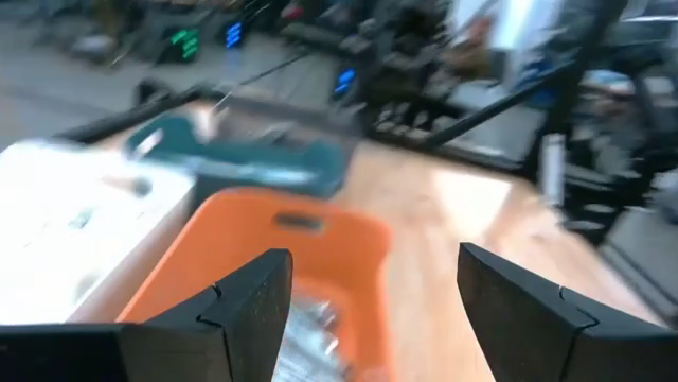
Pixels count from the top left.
Question: Pick the farther one: point (63,31) or point (147,265).
Answer: Point (63,31).

Question: Depth to point (277,229), please. Give it in cm.
Answer: Roughly 29.7 cm.

Question: Camera distance of point (366,238)? Give it in cm.
Answer: Roughly 28.4 cm.

Question: If I'm looking through this camera, how far away is point (494,150)? Give it in cm.
Answer: Roughly 78.4 cm.

Question: Who's closer to the camera, point (356,361) or point (81,49)?
Answer: Point (356,361).

